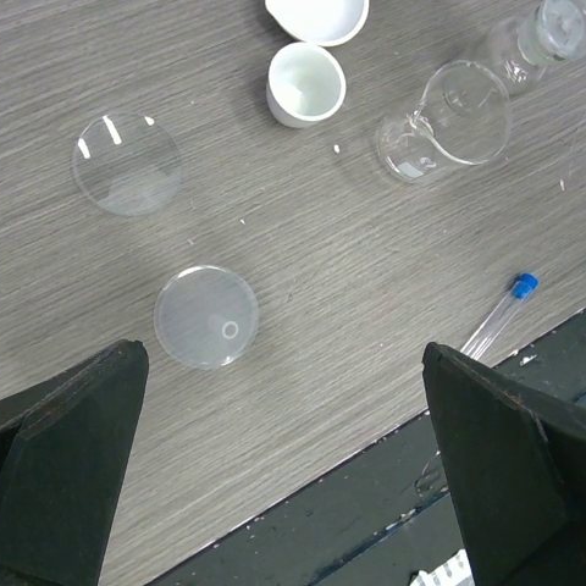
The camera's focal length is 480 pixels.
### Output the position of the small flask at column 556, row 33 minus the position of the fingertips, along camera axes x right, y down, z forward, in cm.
(14.4, -16.0, 10.7)

